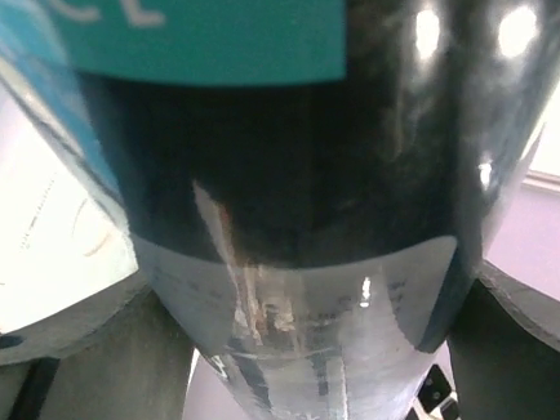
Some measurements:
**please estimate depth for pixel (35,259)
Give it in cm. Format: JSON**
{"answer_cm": 41.7}

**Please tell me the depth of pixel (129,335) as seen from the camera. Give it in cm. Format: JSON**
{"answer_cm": 8.8}

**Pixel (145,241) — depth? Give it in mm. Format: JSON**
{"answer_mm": 79}

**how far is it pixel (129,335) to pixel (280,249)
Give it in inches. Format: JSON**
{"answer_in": 1.4}

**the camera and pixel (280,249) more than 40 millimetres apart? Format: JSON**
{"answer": true}

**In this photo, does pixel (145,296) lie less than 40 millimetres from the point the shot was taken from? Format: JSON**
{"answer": false}

